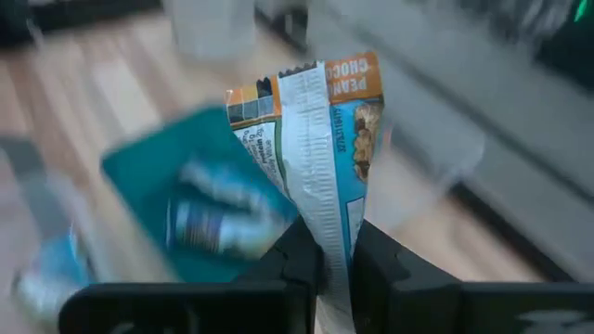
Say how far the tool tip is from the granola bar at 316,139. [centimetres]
approximately 4.3 centimetres
